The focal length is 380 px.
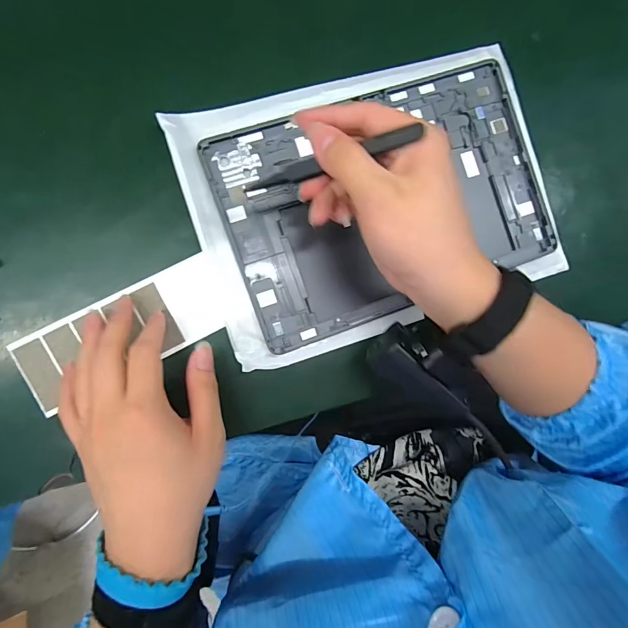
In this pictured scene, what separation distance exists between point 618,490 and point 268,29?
42.8 centimetres

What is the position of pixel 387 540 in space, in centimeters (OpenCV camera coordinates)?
(4.7, 14.4, 24.1)

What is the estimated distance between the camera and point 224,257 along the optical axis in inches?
11.07

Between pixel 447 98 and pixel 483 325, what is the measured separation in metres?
0.204

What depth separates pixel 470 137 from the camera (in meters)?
0.314

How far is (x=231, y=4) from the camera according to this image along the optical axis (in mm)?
311

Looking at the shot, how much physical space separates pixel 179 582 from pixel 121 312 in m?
0.171

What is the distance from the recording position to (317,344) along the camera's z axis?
11.64 inches

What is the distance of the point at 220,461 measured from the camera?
24.2 cm

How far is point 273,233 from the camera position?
289mm

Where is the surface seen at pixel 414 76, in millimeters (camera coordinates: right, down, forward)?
(81, -192, 306)

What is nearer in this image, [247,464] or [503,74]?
[503,74]

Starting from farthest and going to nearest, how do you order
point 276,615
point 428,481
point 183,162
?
point 428,481 → point 183,162 → point 276,615

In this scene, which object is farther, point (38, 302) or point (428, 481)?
point (428, 481)

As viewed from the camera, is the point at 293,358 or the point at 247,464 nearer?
the point at 293,358

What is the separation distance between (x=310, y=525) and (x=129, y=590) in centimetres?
11.9

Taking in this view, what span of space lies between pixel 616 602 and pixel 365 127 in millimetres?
258

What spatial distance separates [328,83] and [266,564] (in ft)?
1.198

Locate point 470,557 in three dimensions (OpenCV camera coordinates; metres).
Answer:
(0.083, 0.130, 0.201)

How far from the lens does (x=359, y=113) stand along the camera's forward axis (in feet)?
0.700

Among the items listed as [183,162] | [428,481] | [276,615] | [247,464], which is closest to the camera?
[276,615]

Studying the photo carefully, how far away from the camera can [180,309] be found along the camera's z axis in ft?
0.919

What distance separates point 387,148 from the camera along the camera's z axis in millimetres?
211
